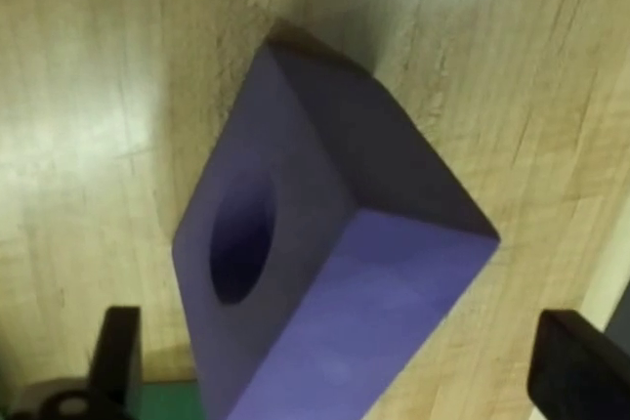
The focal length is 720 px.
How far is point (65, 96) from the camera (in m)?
0.195
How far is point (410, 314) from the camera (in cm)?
15.9
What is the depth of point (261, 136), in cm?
18.2
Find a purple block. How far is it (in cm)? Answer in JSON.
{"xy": [335, 243], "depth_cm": 14.4}
